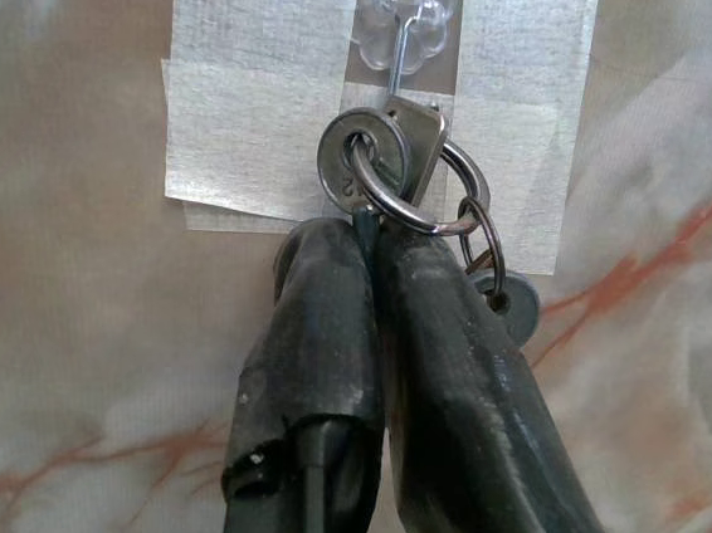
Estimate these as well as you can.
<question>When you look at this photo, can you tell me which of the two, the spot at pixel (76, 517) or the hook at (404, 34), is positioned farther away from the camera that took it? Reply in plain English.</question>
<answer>As for the spot at pixel (76, 517) and the hook at (404, 34), the farther away is the spot at pixel (76, 517).</answer>
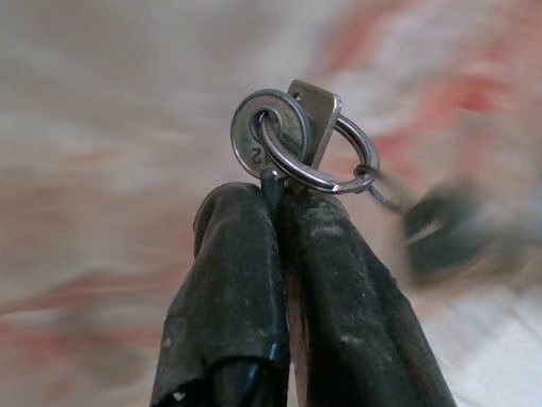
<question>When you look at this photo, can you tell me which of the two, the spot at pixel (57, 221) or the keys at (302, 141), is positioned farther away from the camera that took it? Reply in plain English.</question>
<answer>As for the spot at pixel (57, 221) and the keys at (302, 141), the farther away is the spot at pixel (57, 221).</answer>
